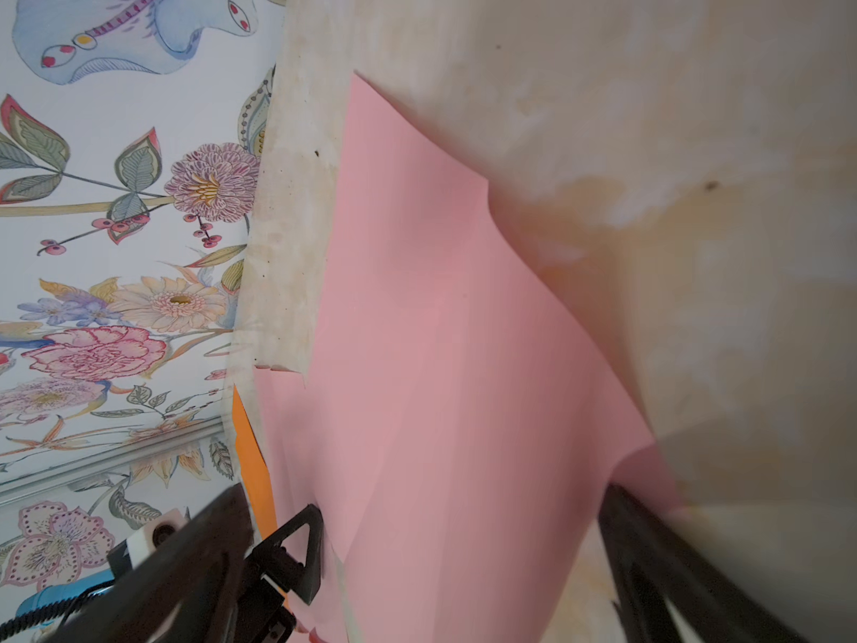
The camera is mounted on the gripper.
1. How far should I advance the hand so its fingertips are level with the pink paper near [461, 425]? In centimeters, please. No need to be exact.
Approx. 5 cm.
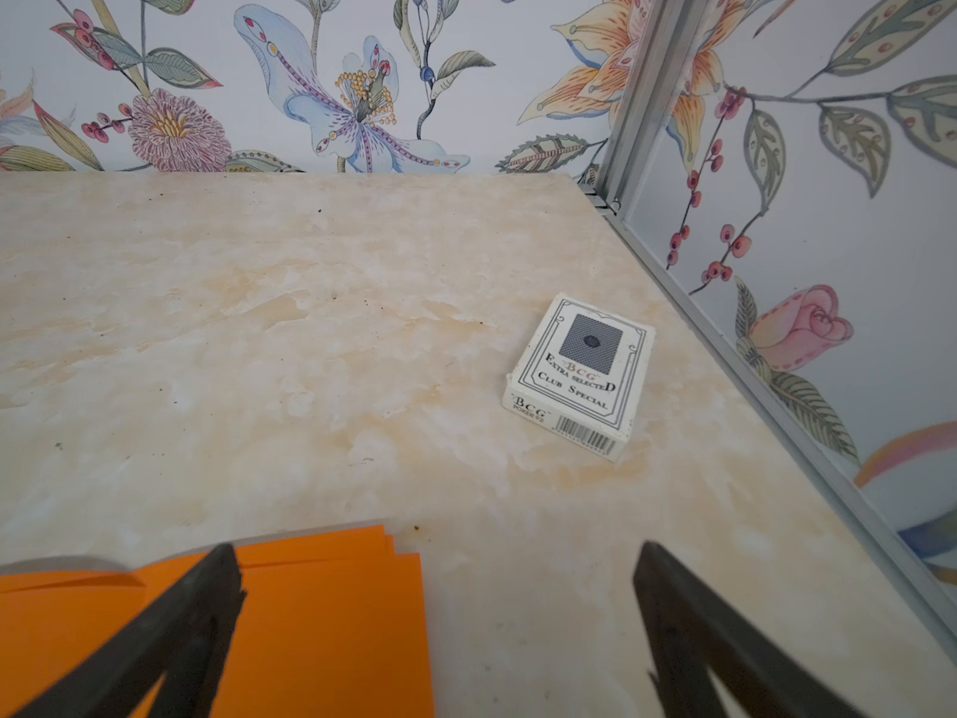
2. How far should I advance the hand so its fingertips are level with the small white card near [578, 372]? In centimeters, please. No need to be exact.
Approx. 14 cm.
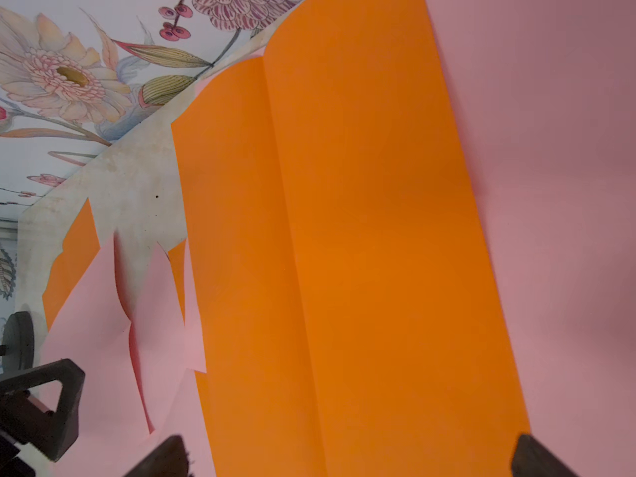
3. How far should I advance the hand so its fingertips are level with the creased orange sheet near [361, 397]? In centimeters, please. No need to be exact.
Approx. 6 cm.
